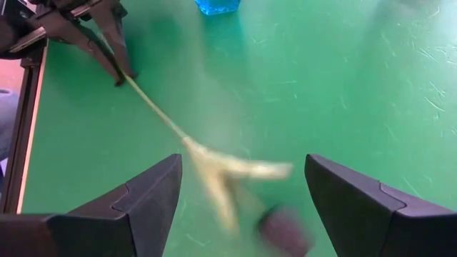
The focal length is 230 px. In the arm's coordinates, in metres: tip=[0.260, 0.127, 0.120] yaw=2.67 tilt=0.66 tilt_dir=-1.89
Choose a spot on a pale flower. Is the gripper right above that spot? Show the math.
Pale flower: pixel (228, 171)
Where the gripper would land: (253, 182)
Error right in the picture ~ -0.024 m
Error up in the picture ~ 0.010 m
Picture right, in the arm's axes = (cos(yaw), sin(yaw)) = (cos(2.67), sin(2.67)) = (-0.891, 0.454)
Picture up, in the arm's axes = (-sin(yaw), cos(yaw)) = (-0.454, -0.891)
Move = error right * picture right + error up * picture up = -0.024 * (-0.891, 0.454) + 0.010 * (-0.454, -0.891) = (0.017, -0.020) m
Target = tip + move = (0.260, 0.127) + (0.017, -0.020) = (0.277, 0.107) m
Length of the move = sqrt(0.017**2 + (-0.020)**2) = 0.026 m
Lined up (within 0.02 m)? 0.026 >= 0.02, so no
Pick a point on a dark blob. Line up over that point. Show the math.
Dark blob: pixel (281, 228)
Where the gripper would land: (253, 182)
Error right in the picture ~ 0.025 m
Error up in the picture ~ -0.042 m
Picture right, in the arm's axes = (cos(yaw), sin(yaw)) = (cos(2.67), sin(2.67)) = (-0.891, 0.454)
Picture up, in the arm's axes = (-sin(yaw), cos(yaw)) = (-0.454, -0.891)
Move = error right * picture right + error up * picture up = 0.025 * (-0.891, 0.454) + (-0.042) * (-0.454, -0.891) = (-0.003, 0.049) m
Target = tip + move = (0.260, 0.127) + (-0.003, 0.049) = (0.257, 0.176) m
Length of the move = sqrt((-0.003)**2 + 0.049**2) = 0.049 m
Lined up to begin with (within 0.02 m)? 0.049 >= 0.02, so no
